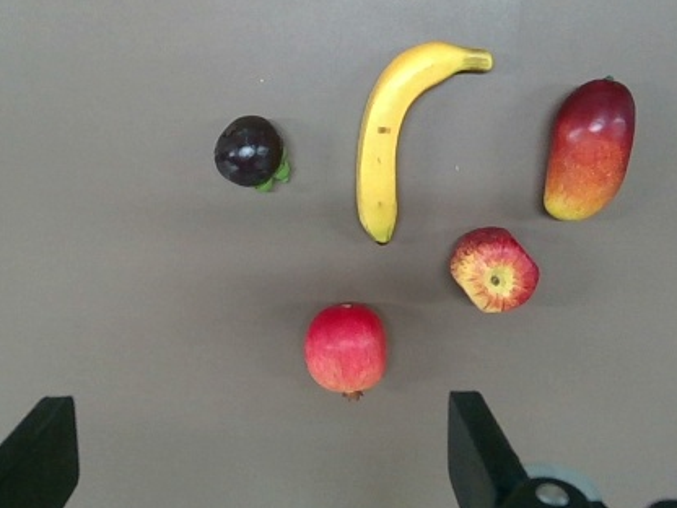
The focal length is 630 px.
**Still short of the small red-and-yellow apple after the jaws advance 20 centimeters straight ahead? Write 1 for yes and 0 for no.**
1

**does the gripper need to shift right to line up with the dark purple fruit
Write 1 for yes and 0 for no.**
0

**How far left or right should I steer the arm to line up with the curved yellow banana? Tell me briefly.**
8.2 centimeters right or so.

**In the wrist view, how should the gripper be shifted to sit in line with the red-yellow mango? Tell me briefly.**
Move the gripper 23.6 centimeters right and 4.9 centimeters up.

